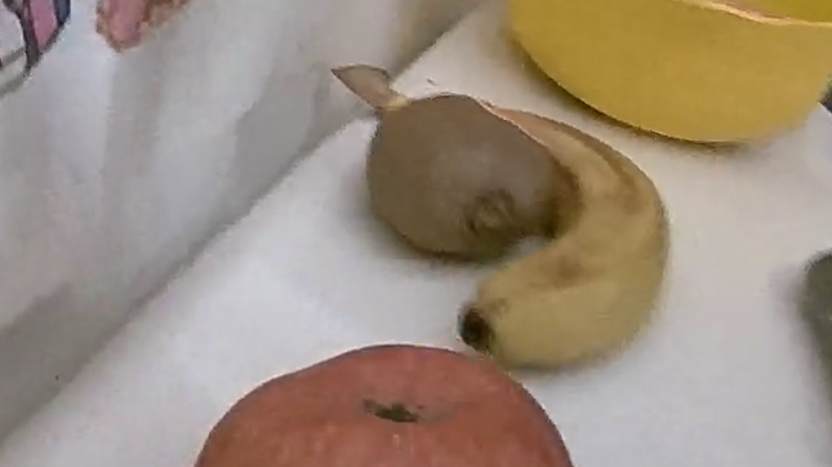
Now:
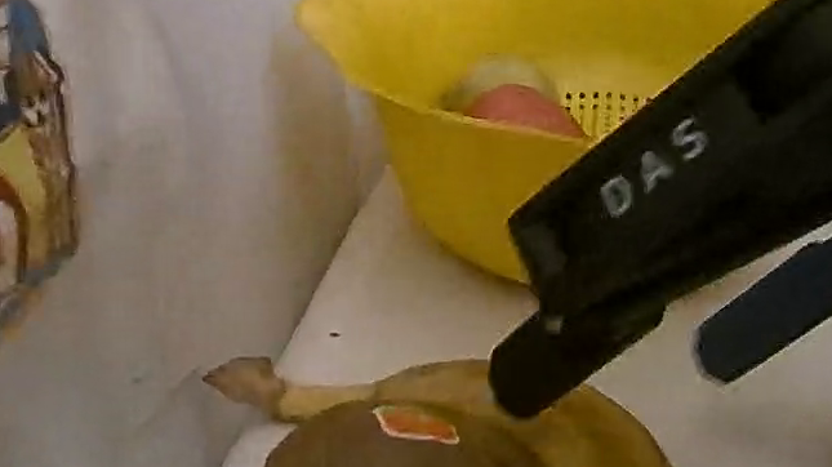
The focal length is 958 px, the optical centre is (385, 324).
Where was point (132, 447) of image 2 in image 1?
[291, 82]
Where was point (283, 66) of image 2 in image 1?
out of view
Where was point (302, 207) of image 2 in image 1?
out of view
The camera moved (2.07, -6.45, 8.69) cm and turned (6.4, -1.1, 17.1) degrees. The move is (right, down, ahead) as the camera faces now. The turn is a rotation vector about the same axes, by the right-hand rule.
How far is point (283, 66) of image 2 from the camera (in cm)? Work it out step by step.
In image 1: out of view, so can't triangulate
Estimated depth ≈ 35.6 cm
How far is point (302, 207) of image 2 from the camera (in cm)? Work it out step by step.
In image 1: out of view, so can't triangulate
Estimated depth ≈ 37.1 cm
